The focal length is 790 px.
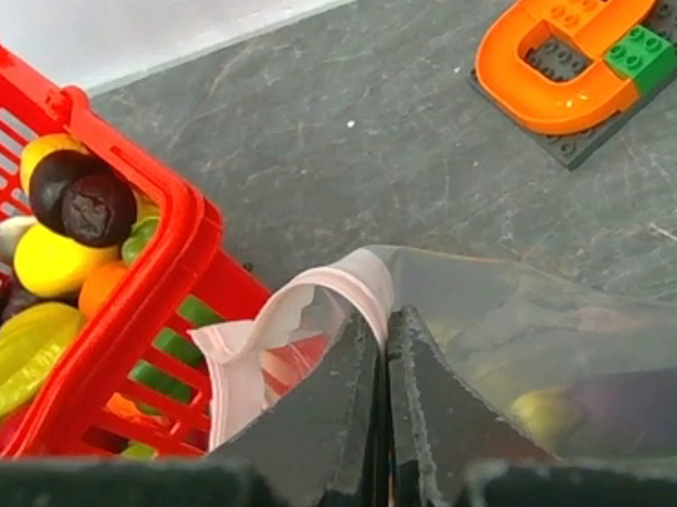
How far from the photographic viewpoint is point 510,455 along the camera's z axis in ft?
0.261

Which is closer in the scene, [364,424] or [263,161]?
[364,424]

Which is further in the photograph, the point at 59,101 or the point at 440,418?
the point at 59,101

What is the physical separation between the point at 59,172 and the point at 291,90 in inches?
9.08

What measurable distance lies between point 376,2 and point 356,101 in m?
0.114

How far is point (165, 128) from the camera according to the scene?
0.805m

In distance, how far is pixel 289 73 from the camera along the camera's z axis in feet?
2.385

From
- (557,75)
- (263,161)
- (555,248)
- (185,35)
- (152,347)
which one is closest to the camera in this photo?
(152,347)

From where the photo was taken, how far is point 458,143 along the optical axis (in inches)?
22.35

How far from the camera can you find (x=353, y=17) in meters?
0.714

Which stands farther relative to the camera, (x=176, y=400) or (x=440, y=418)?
(x=176, y=400)

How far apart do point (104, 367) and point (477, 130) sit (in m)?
0.351

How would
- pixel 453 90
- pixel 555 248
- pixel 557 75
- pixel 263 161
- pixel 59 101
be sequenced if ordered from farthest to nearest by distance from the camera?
pixel 263 161
pixel 453 90
pixel 557 75
pixel 555 248
pixel 59 101

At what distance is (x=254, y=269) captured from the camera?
62.8 cm

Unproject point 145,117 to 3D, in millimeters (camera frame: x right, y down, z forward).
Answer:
(-201, -143, 837)

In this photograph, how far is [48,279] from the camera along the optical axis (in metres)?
0.614

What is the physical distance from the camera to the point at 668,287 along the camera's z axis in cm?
42.7

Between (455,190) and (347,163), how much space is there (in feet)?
0.360

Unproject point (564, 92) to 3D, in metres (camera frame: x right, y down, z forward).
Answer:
(0.148, -0.105, 0.502)

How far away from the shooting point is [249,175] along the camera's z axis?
0.691 metres

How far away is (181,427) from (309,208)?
299mm

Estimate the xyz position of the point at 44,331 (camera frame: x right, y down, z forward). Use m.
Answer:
(-0.189, 0.050, 0.525)

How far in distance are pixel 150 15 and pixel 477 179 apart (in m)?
0.468
